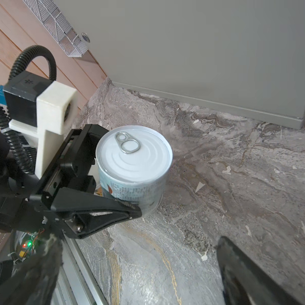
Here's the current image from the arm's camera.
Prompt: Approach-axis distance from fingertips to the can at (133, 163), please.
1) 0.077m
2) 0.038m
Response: 1

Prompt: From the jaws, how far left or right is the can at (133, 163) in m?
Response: Left: 0.002m.

